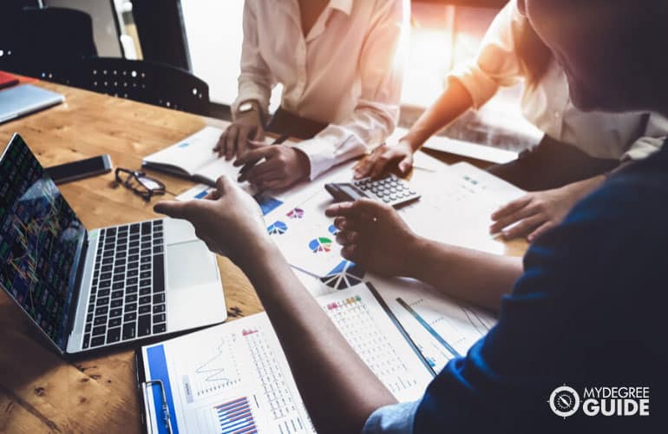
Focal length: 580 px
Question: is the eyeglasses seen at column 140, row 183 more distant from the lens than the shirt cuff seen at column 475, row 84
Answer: no

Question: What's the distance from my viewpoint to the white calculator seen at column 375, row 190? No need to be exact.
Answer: The white calculator seen at column 375, row 190 sits 110 centimeters from the camera.

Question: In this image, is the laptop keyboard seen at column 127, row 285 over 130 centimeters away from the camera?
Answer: no

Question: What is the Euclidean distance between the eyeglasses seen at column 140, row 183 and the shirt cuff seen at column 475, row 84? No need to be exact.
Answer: Measured in 3D, the distance from the eyeglasses seen at column 140, row 183 to the shirt cuff seen at column 475, row 84 is 81 centimeters.

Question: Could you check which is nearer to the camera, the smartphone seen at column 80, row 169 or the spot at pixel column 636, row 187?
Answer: Weighing the smartphone seen at column 80, row 169 against the spot at pixel column 636, row 187 for camera distance, the nearer is the spot at pixel column 636, row 187.

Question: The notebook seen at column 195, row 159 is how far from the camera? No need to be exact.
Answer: The distance from the camera to the notebook seen at column 195, row 159 is 125 centimeters.

